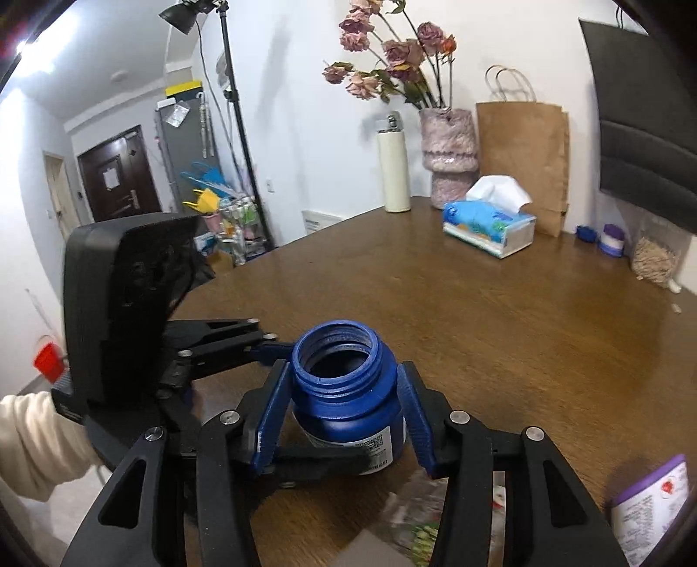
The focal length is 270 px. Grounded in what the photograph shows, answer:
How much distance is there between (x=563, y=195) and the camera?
0.35 metres

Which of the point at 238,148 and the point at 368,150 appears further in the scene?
the point at 238,148

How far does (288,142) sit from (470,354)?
1272mm

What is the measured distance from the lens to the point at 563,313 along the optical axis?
9.06 inches

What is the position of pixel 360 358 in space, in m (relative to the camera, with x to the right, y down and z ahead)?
(0.008, 0.033, 0.138)

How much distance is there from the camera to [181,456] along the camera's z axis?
0.200 ft

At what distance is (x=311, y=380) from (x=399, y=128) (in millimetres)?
554

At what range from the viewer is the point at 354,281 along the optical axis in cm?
35.4

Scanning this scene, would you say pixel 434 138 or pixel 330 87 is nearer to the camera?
pixel 434 138

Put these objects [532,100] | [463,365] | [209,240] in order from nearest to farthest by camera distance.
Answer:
[463,365] < [532,100] < [209,240]

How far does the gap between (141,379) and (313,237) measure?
45.1 centimetres

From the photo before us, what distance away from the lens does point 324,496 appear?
137 millimetres

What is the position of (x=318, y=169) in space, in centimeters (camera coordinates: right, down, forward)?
(-11.6, -53.8, 106.2)

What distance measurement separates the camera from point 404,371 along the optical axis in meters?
0.11

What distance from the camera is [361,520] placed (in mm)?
121

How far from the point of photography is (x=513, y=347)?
21.4 cm

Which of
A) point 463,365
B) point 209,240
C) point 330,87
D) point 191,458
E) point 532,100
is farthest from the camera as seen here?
point 209,240

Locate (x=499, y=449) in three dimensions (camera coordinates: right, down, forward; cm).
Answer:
(4.7, 4.7, 6.1)

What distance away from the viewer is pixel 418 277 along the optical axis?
0.34 metres

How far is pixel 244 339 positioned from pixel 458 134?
54.0 centimetres

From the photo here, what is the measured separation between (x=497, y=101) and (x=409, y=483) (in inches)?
26.14

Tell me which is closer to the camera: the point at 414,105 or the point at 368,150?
the point at 414,105

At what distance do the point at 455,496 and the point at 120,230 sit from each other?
12.6 cm
